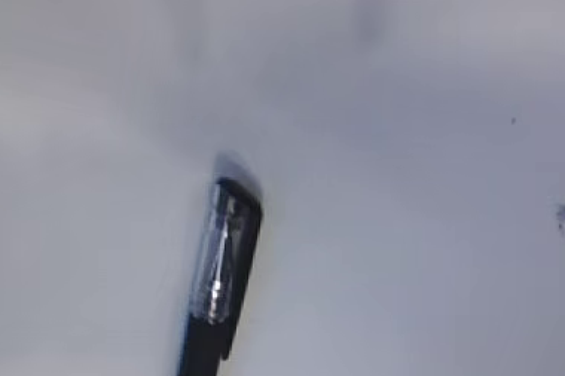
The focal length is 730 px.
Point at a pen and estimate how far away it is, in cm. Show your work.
Location: (229, 238)
Endpoints: (190, 294), (241, 304)
Size in pixels = sqrt((241 - 190)^2 + (304 - 294)^2) = 52 px
Physical size: about 1.4 cm
Distance = focal length * physical size / size in pixels = 730 * 1.4 / 52 = 19.7 cm
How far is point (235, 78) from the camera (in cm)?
17.5
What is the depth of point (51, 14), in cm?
16.6
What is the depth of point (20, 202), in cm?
18.1
